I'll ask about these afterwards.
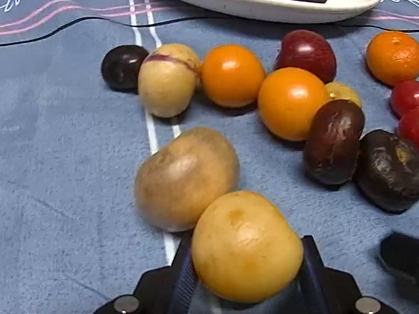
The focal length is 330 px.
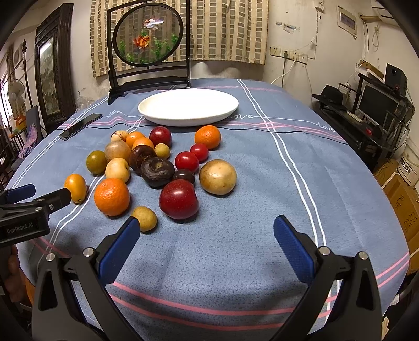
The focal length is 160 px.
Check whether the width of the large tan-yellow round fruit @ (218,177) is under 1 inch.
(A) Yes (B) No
(B)
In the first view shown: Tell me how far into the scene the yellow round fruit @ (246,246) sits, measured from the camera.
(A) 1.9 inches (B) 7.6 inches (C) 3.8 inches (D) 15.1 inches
(C)
